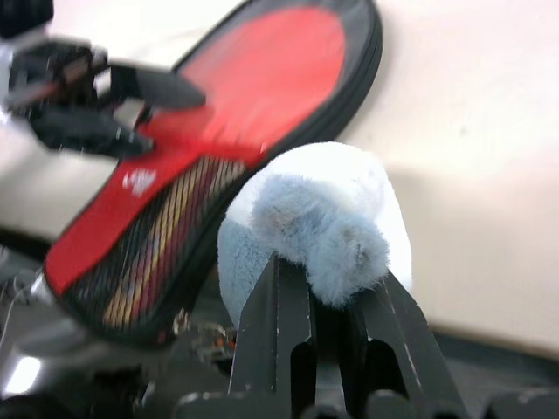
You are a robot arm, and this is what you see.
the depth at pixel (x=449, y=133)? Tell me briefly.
Pixel (x=449, y=133) appears at a camera distance of 17.6 cm.

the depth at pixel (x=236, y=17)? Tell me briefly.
Pixel (x=236, y=17) appears at a camera distance of 29.5 cm.

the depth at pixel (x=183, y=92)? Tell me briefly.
Pixel (x=183, y=92) appears at a camera distance of 23.9 cm.

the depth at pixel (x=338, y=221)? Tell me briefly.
Pixel (x=338, y=221) appears at a camera distance of 6.8 cm.

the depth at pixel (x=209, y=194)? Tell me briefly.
Pixel (x=209, y=194) appears at a camera distance of 18.4 cm.

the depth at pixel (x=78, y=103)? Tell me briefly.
Pixel (x=78, y=103) appears at a camera distance of 21.9 cm.

